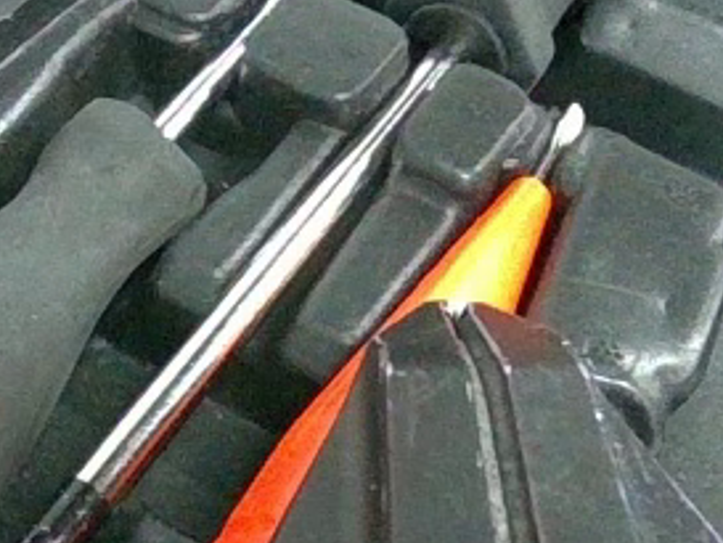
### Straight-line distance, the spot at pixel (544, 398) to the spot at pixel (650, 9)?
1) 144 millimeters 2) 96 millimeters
2

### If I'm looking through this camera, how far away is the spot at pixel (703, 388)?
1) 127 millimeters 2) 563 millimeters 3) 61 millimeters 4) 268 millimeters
1

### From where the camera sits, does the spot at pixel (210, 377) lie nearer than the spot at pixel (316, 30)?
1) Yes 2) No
1

